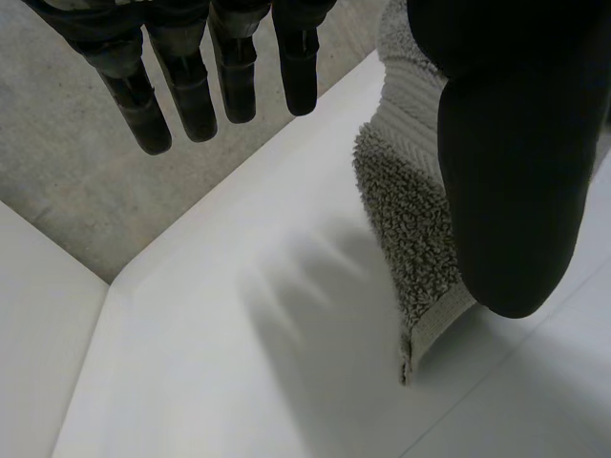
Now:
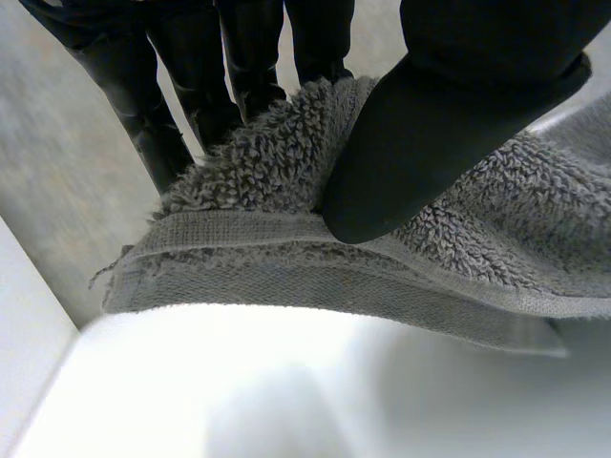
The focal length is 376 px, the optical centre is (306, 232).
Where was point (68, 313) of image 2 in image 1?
[93, 271]
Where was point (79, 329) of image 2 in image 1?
[109, 283]
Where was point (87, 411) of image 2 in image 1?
[134, 336]
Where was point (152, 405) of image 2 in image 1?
[197, 305]
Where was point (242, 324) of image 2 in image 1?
[269, 204]
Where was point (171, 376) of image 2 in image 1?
[209, 275]
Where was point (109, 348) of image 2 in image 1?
[141, 283]
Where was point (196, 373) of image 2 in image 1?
[234, 261]
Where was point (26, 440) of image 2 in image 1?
[84, 380]
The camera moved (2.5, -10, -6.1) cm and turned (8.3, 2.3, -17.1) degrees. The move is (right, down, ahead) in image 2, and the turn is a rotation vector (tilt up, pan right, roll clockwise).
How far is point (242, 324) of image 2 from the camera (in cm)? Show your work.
Same point in image 1: (269, 204)
Lens distortion: small
Without the rotation = (269, 204) rotated by (-8.3, -2.3, 17.1) degrees = (256, 246)
Shift in y = 246 − 324 = -78 px
Pixels from centre = 246 − 232 = 14 px
Depth = (focal length × move down − pixels from centre × move ahead) ÷ shift = (376 × (-10) − 14 × (-6.1)) ÷ (-78) = (-3760 − (-85.4)) ÷ (-78) = -3674.6 ÷ (-78) = 47.1 cm
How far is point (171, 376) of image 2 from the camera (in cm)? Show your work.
Same point in image 1: (209, 275)
Lens distortion: small
Without the rotation = (209, 275) rotated by (-8.3, -2.3, 17.1) degrees = (174, 297)
Shift in y = 297 − 376 = -79 px
Pixels from centre = 297 − 232 = 65 px
Depth = (focal length × move down − pixels from centre × move ahead) ÷ shift = (376 × (-10) − 65 × (-6.1)) ÷ (-79) = (-3760 − (-396.5)) ÷ (-79) = -3363.5 ÷ (-79) = 42.6 cm
